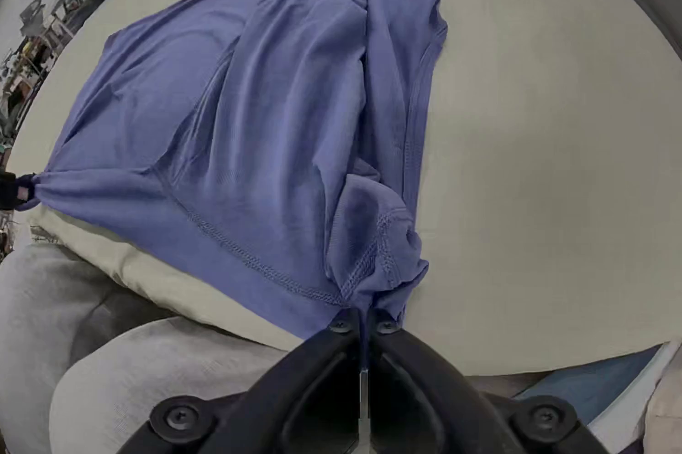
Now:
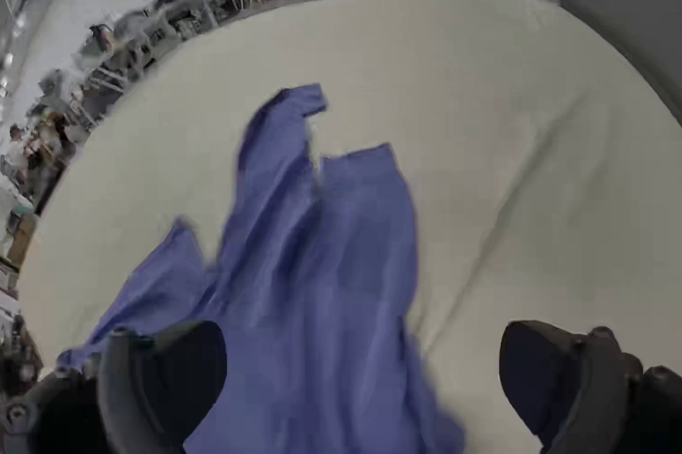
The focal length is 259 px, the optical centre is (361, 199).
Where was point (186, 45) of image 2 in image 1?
out of view
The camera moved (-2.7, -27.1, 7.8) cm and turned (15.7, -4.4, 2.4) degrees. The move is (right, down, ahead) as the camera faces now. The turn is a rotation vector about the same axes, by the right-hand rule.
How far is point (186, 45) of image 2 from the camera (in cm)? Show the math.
Match in image 1: out of view, so can't triangulate
Estimated depth ≈ 100.7 cm
